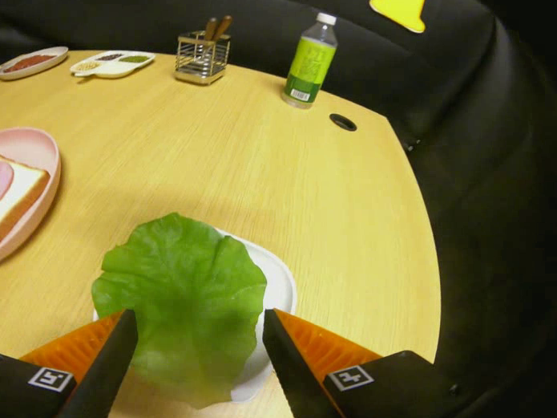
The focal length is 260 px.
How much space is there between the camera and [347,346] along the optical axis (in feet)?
0.34

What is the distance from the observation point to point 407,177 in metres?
0.42

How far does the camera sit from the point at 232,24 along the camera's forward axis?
1.554 feet

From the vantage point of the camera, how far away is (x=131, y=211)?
0.736 ft

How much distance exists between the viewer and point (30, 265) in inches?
5.88

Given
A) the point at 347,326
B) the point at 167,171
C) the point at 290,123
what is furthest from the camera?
the point at 290,123

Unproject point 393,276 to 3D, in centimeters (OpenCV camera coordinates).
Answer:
(14.1, 8.7, 28.2)

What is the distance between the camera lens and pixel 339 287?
248 millimetres

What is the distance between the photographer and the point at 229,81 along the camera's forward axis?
45.1 cm

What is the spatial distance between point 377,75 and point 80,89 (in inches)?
27.10

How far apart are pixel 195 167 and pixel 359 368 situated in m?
0.27

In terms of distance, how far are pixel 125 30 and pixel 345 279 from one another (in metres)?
0.79

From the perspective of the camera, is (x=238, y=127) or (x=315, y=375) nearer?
(x=315, y=375)

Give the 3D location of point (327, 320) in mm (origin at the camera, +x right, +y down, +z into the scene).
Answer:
(51, 114, 221)

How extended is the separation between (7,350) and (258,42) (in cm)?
75.8

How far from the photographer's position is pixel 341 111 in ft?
1.62

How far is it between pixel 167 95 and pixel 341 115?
1.055ft

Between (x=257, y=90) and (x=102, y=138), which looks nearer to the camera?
(x=102, y=138)

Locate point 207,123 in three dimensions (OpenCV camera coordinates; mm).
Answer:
(-94, -140, 344)

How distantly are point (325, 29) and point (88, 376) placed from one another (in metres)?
0.51

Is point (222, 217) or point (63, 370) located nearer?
point (63, 370)

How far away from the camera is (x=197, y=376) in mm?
125

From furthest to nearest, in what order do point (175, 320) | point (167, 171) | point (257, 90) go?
1. point (257, 90)
2. point (167, 171)
3. point (175, 320)
